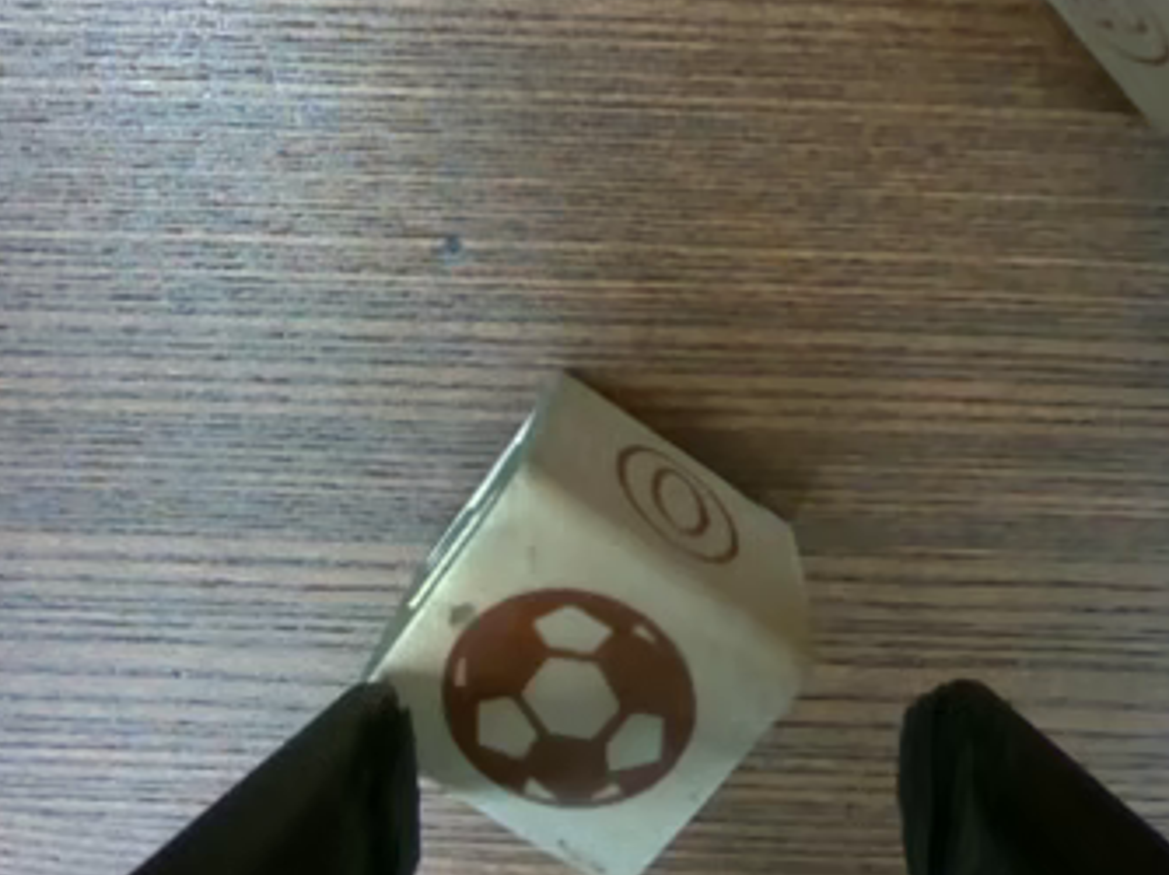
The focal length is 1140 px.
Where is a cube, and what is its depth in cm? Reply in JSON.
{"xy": [593, 652], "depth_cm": 9.5}
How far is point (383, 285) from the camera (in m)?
0.12
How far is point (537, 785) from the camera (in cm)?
9.8
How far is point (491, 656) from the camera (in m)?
0.10
